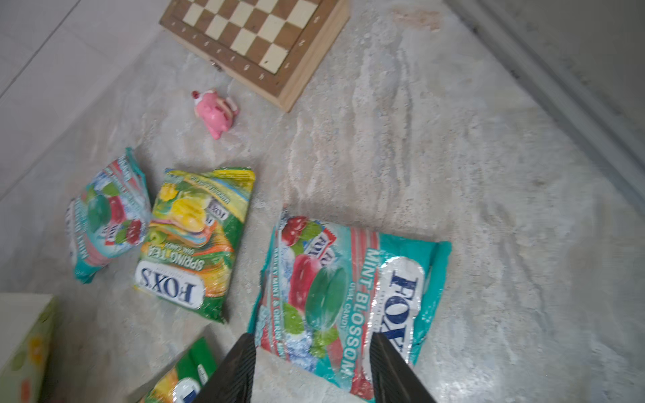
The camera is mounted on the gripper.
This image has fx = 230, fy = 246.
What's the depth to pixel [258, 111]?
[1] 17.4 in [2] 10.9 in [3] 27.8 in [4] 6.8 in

2

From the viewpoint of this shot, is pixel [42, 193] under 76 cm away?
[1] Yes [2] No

1

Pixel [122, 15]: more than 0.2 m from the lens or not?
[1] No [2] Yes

2

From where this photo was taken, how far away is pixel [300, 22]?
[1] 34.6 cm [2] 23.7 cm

2

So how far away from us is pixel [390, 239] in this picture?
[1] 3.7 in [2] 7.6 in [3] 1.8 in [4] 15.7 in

2

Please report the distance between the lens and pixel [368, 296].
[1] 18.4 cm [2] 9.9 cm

1

